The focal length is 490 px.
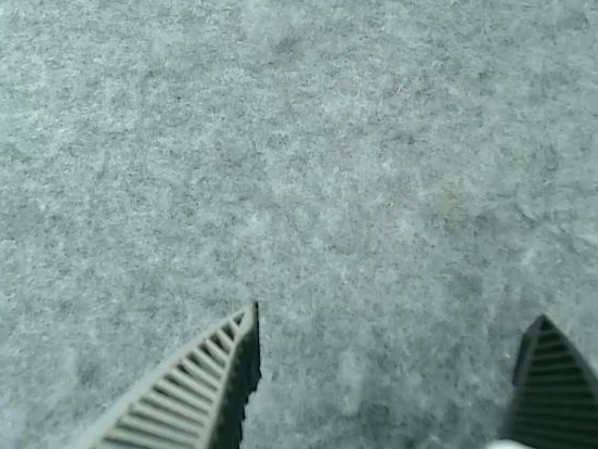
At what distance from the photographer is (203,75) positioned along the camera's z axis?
0.185 meters

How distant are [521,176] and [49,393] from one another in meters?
0.170

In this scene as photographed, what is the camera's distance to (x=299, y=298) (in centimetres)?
15.6

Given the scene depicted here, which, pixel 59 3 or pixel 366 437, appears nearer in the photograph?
pixel 366 437

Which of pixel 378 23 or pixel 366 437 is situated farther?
pixel 378 23

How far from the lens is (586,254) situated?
164 millimetres

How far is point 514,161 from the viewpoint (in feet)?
0.584

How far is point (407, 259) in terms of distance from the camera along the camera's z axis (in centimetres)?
16.1

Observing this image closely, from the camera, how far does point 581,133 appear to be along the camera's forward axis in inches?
7.28

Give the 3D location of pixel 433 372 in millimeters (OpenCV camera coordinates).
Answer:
(41, 45, 149)

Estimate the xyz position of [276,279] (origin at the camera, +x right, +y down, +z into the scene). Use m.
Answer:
(-0.007, 0.018, 0.158)

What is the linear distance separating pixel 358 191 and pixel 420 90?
2.03 inches

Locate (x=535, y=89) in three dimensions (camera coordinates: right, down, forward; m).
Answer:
(0.093, -0.053, 0.193)

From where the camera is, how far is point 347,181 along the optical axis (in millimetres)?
171

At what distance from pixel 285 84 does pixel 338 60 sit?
0.94 inches

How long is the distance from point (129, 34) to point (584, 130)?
0.176m

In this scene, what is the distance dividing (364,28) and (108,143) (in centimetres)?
10.9

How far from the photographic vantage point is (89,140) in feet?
0.574

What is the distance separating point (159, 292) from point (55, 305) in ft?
0.107

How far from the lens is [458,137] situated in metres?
0.181
